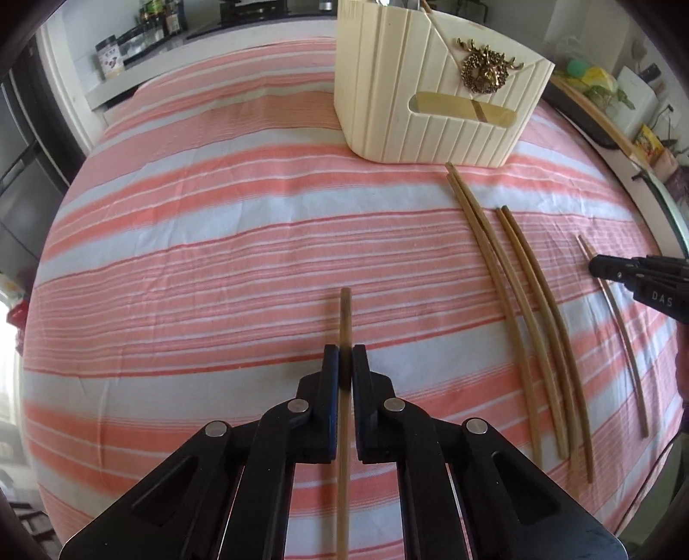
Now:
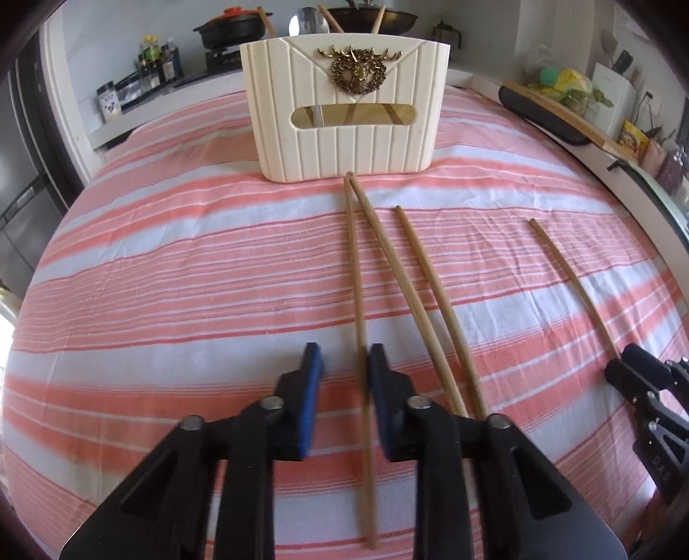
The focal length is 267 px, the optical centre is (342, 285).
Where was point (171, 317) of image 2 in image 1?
[296, 328]
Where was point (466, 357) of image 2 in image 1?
[557, 352]
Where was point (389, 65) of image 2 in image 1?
[510, 72]
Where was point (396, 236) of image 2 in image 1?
[503, 240]
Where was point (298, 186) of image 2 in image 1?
[395, 169]
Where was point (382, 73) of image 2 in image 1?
[503, 79]
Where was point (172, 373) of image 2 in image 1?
hidden
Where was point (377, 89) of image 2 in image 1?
[494, 92]
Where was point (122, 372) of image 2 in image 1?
[236, 402]
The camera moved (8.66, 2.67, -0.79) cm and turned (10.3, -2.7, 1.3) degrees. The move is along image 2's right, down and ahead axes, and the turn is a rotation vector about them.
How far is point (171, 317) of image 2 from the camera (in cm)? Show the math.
Same point in image 1: (296, 328)
Lens distortion: too large to triangulate
Depth ≈ 13.7 cm
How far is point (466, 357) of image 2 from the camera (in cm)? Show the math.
Same point in image 1: (557, 352)
Lens distortion: too large to triangulate
Depth ≈ 12.1 cm
